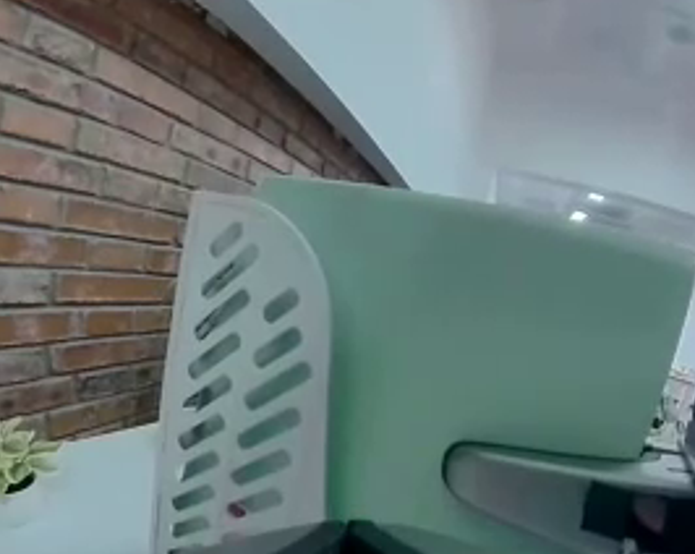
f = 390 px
**Question:** Checking: how far is the spot at (299, 341) from my camera right now in centimetres? Answer in JSON.
**Answer:** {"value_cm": 18.6}

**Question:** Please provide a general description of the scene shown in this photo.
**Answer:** A large, pale green object with a light-coloured slotted panel on its left side occupies the centre of the view. A brick wall rises behind it on the left, with some greenery on a white surface below. Part of a clear, transparent object is visible behind it at the upper right.

**Question:** Work out how far the spot at (461, 145) is from the spot at (513, 320). (in centimetres) Answer in JSON.
**Answer:** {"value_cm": 265.8}

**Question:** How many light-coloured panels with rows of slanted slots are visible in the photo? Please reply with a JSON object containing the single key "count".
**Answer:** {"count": 1}

**Question:** Is the spot at (210, 531) at less than 9 cm from the camera? Answer in JSON.
**Answer:** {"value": false}

**Question:** For this image, determine the depth of the spot at (16, 43). (in centimetres) Answer in JSON.
**Answer:** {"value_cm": 39.1}

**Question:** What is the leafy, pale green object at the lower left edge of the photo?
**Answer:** It is a small plant.

